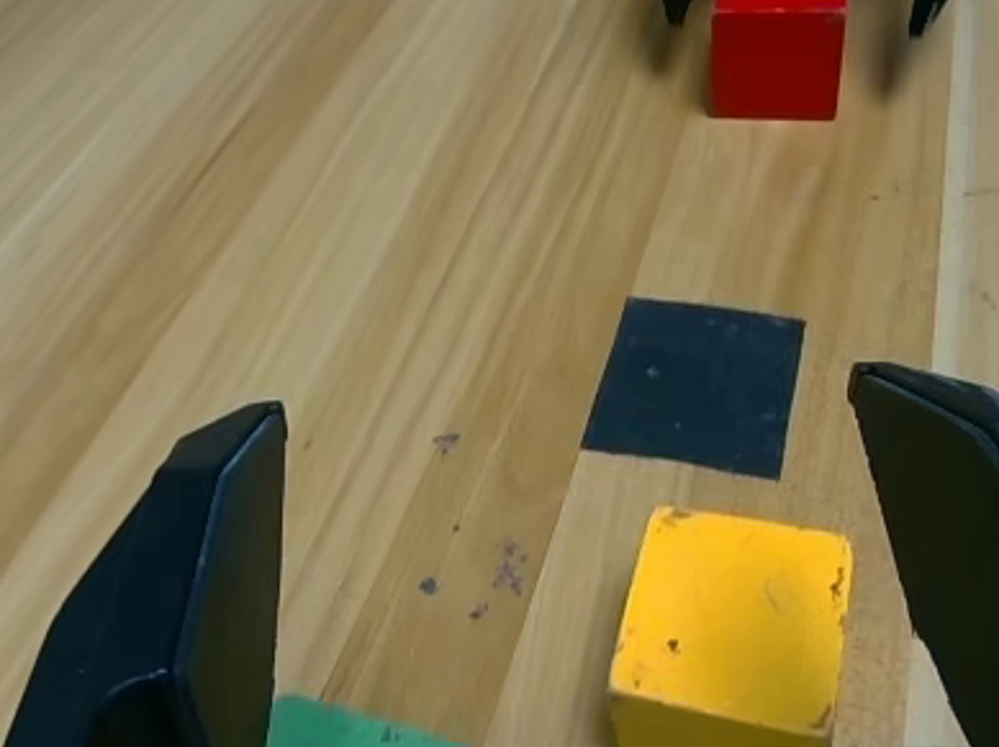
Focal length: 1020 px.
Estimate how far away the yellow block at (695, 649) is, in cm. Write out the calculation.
Real size ≈ 3.8 cm
Opposite edges: (618, 636), (838, 674)
Size in pixels = √((838 − 618)² + (674 − 636)²) = 223 px
Depth = focal length × real size ÷ size in pixels = 1020 × 3.8 ÷ 223 = 17.4 cm
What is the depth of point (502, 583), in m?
0.239
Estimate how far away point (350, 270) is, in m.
0.321
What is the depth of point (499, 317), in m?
0.297
